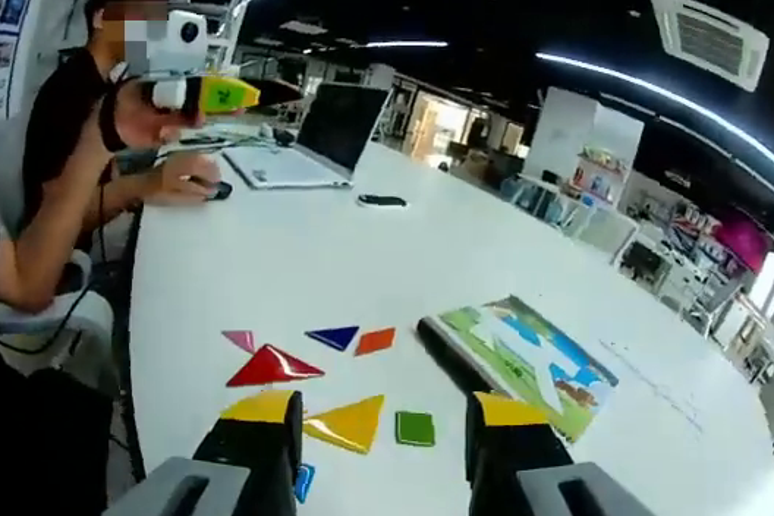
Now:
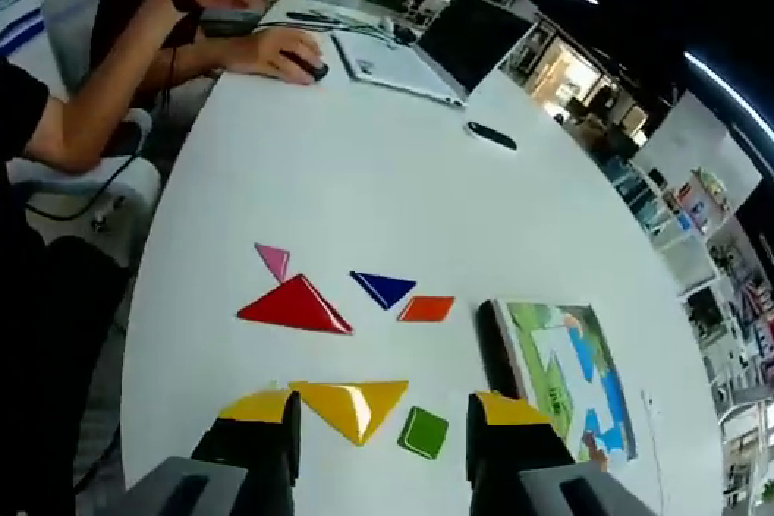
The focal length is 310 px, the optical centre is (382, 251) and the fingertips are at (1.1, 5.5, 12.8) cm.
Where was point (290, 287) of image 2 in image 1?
[262, 355]
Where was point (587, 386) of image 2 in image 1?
[538, 349]
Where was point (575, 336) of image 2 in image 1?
[509, 320]
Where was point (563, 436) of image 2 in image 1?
[536, 392]
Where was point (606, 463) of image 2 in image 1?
[590, 398]
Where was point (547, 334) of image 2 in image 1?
[483, 326]
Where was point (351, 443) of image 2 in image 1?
[354, 453]
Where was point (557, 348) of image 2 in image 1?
[497, 332]
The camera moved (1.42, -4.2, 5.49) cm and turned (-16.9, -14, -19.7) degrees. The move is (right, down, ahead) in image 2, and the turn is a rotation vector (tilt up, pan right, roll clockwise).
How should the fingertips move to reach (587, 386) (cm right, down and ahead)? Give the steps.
Match in image 1: (538, 349)
Lens distortion: too large to triangulate
Estimated depth: about 23.6 cm
Right of the camera: about 20.2 cm
Down from the camera: about 13.4 cm
From the fingertips = (right, down, depth) - fingertips = (20.2, 13.4, 23.6) - (1.1, 5.5, 12.8) = (19.1, 7.9, 10.8) cm
Would closing now pinch that exact spot? no
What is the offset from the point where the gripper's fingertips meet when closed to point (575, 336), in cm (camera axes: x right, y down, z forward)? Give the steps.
Match in image 1: (509, 320)
Lens distortion: too large to triangulate
Estimated depth: about 27.4 cm
Right of the camera: about 20.4 cm
Down from the camera: about 9.1 cm
From the fingertips = (right, down, depth) - fingertips = (20.4, 9.1, 27.4) - (1.1, 5.5, 12.8) = (19.3, 3.6, 14.6) cm
Would closing now pinch that exact spot? no
